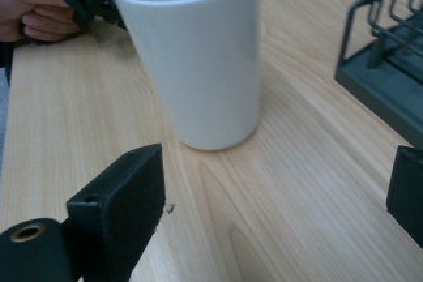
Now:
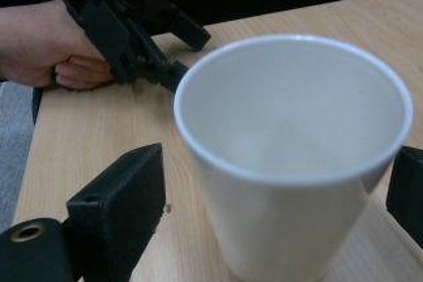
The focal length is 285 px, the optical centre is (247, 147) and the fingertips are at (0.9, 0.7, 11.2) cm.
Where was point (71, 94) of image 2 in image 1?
[40, 47]
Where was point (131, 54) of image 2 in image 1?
out of view
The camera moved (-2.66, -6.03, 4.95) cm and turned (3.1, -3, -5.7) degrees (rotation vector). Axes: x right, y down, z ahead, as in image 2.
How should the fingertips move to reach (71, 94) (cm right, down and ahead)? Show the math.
In image 1: (40, 47)
Lens distortion: small
Corrected for the turn = (40, 47) rotated by (-3.1, 3, 5.7) degrees = (75, 49)
Parallax in y = 49 - 94 = -45 px
Pixels from centre = 49 - 147 = -98 px
Depth = (focal length · move down - pixels from centre · move ahead) / parallax = (285 · (-6.03) - (-98) · 4.95) / (-45) = (-1718.55 - (-485.1)) / (-45) = -1233.45 / (-45) = 27.4 cm
Right of the camera ≈ -17.2 cm
Down from the camera ≈ -5.1 cm
From the fingertips = (right, down, depth) - fingertips = (-17.2, -5.1, 27.4) - (0.9, 0.7, 11.2) = (-18.1, -5.8, 16.2) cm
Between the fingers? no
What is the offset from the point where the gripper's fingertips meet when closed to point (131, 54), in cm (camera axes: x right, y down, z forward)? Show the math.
In image 1: out of view, so can't triangulate
Estimated depth ≈ 19.2 cm
Right of the camera = (x - centre x) · depth / focal length = (131 - 247) · 19.2 / 285 = -7.8 cm
Down from the camera = (y - centre y) · depth / focal length = (54 - 147) · 19.2 / 285 = -6.3 cm
From the fingertips = (right, down, depth) - fingertips = (-7.8, -6.3, 19.2) - (0.9, 0.7, 11.2) = (-8.7, -7.0, 8.0) cm
Between the fingers? no
